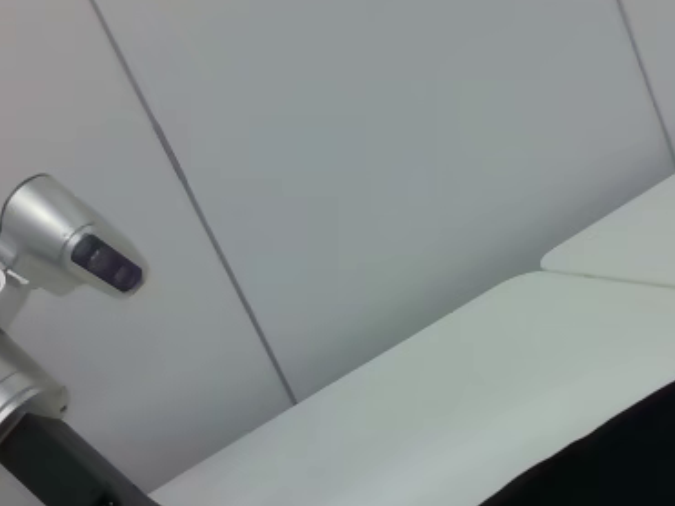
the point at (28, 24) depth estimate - 760 mm
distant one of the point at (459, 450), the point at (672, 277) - the point at (672, 277)
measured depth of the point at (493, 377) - 696 mm
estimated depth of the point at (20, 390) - 516 mm
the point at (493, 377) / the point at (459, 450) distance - 84 mm
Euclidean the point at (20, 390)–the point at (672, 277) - 422 mm
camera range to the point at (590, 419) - 591 mm
